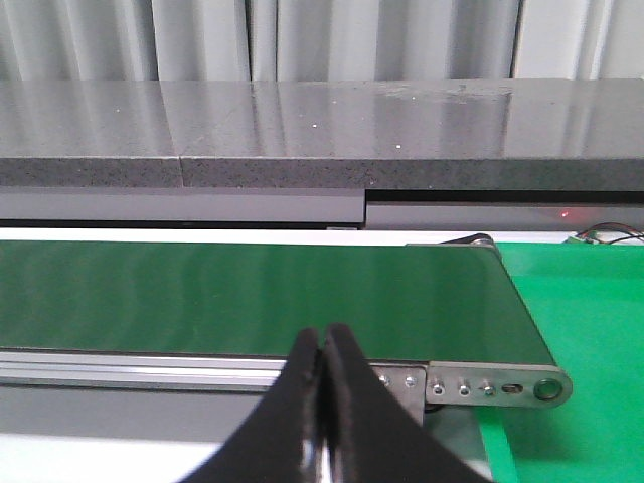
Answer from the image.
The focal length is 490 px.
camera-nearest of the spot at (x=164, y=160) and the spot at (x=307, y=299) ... The spot at (x=307, y=299).
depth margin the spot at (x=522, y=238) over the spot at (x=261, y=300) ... 0.240 meters.
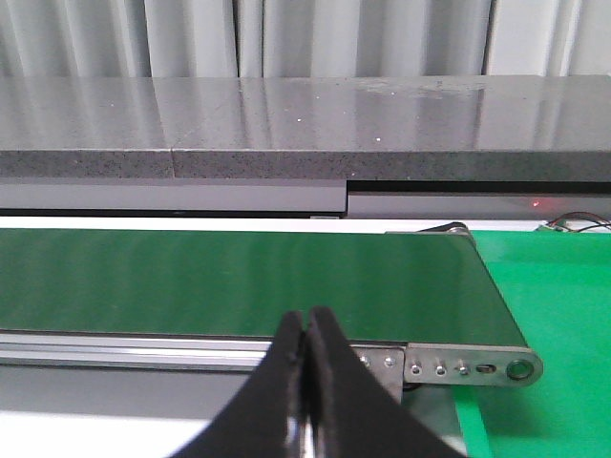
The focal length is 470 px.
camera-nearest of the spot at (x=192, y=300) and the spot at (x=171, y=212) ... The spot at (x=192, y=300).
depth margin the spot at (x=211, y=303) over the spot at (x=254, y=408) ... 0.262 meters.
